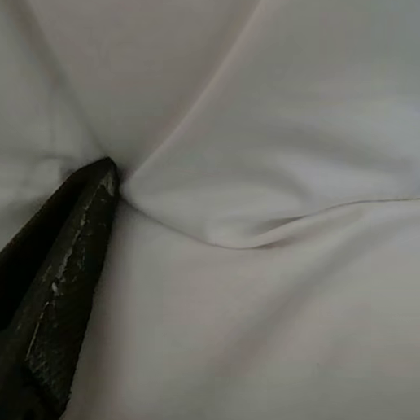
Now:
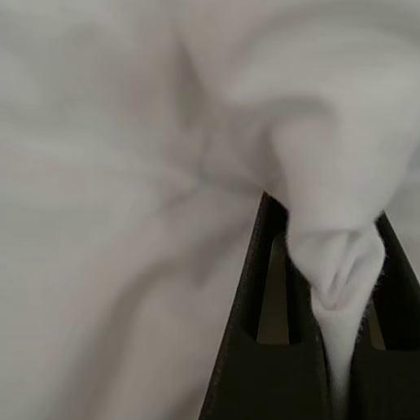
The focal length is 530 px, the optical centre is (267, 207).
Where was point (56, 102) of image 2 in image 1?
out of view
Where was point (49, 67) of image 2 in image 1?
out of view
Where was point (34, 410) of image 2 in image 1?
out of view
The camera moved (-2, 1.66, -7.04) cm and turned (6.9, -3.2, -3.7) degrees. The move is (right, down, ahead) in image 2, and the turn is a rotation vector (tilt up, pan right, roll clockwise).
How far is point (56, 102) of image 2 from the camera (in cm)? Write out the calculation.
In image 1: out of view, so can't triangulate
Depth ≈ 15.7 cm
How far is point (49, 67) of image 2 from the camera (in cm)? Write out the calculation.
In image 1: out of view, so can't triangulate
Depth ≈ 15.2 cm
